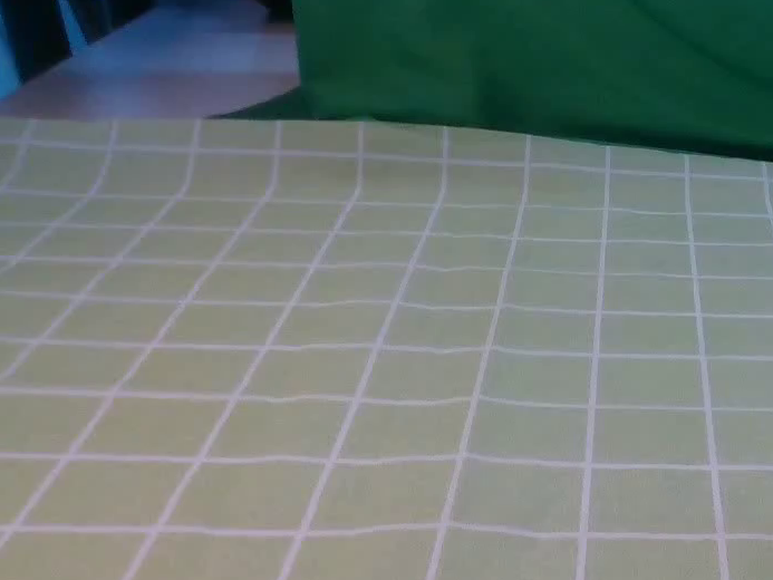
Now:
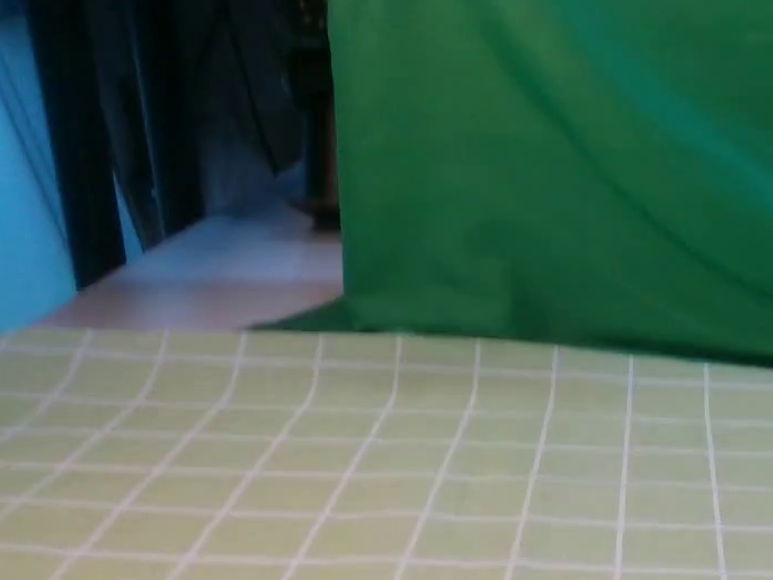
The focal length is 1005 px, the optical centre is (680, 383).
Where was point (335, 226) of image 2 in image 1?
[288, 10]
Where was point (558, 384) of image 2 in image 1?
[531, 174]
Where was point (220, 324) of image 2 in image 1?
[172, 116]
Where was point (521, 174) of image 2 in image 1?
out of view
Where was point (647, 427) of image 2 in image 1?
[625, 218]
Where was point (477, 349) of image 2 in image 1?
[446, 140]
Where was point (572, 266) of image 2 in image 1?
[543, 47]
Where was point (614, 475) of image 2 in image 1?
[591, 265]
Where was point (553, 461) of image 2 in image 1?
[528, 251]
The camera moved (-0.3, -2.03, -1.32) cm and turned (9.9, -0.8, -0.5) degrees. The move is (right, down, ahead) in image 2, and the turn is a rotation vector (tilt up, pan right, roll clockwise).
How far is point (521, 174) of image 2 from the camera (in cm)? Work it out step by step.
Match in image 1: out of view, so can't triangulate
Depth ≈ 64.2 cm
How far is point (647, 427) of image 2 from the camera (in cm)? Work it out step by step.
Match in image 1: (625, 218)
Lens distortion: small
With the camera's turn undone = (625, 218) rotated by (-9.9, 0.8, 0.5) degrees = (640, 393)
Disparity in y = 393 - 427 = -34 px
Pixels from centre = 393 - 383 = 10 px
Depth = (focal length · move down - pixels from centre · move ahead) / disparity = (1005 · (-2.03) - 10 · (-1.32)) / (-34) = (-2040.15 - (-13.2)) / (-34) = -2026.95 / (-34) = 59.6 cm
